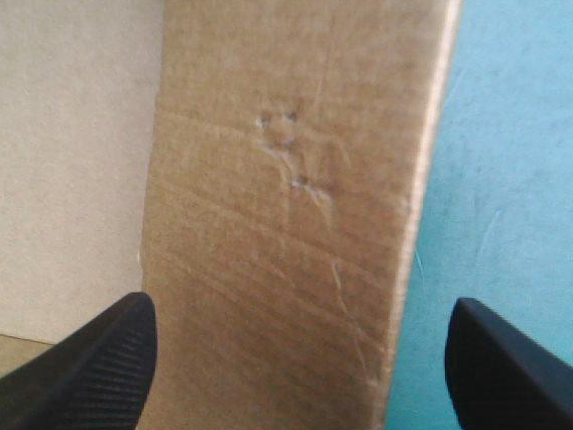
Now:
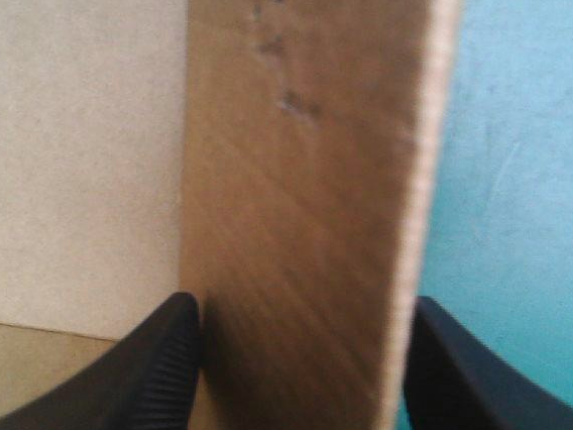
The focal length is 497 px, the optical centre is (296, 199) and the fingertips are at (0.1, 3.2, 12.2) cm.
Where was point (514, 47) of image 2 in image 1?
[496, 139]
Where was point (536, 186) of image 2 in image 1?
[514, 245]
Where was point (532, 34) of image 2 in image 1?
[509, 130]
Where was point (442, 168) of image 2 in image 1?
[440, 228]
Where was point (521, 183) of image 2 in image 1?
[502, 242]
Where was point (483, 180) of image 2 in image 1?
[473, 239]
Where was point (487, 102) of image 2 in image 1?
[475, 180]
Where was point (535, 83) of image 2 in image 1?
[511, 167]
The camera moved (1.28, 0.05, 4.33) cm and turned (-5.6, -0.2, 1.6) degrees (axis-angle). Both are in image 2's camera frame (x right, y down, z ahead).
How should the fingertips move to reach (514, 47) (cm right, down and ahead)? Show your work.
In image 1: (496, 139)
Lens distortion: small
With the camera's turn undone = (496, 139) rotated by (5.6, 0.2, -1.6) degrees = (499, 83)
Parallax in y = 83 - 47 = 36 px
Pixels from centre = 83 - 199 = -116 px
Depth = (focal length * move down - pixels from centre * move ahead) / parallax = (497 * 0.05 - (-116) * 4.33) / 36 = (24.85 - (-502.28)) / 36 = 527.13 / 36 = 14.6 cm
Right of the camera = (x - centre x) * depth / focal length = (514 - 296) * 14.6 / 497 = 6.4 cm
Down from the camera = (y - centre y) * depth / focal length = (47 - 199) * 14.6 / 497 = -4.5 cm
From the fingertips = (right, down, depth) - fingertips = (6.4, -4.5, 14.6) - (0.1, 3.2, 12.2) = (6.3, -7.7, 2.4) cm
Between the fingers? no
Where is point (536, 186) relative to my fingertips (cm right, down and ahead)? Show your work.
In image 1: (514, 245)
Lens distortion: small
With the camera's turn undone = (514, 245) rotated by (5.6, 0.2, -1.6) degrees = (516, 190)
Parallax in x = 516 - 536 = -20 px
Pixels from centre = 516 - 296 = 220 px
Depth = (focal length * move right - pixels from centre * move ahead) / parallax = (497 * 1.28 - 220 * 4.33) / (-20) = (636.16 - 952.6) / (-20) = -316.44 / (-20) = 15.8 cm
Right of the camera = (x - centre x) * depth / focal length = (536 - 296) * 15.8 / 497 = 7.6 cm
Down from the camera = (y - centre y) * depth / focal length = (186 - 199) * 15.8 / 497 = -0.4 cm
From the fingertips = (right, down, depth) - fingertips = (7.6, -0.4, 15.8) - (0.1, 3.2, 12.2) = (7.5, -3.6, 3.6) cm
Between the fingers? no
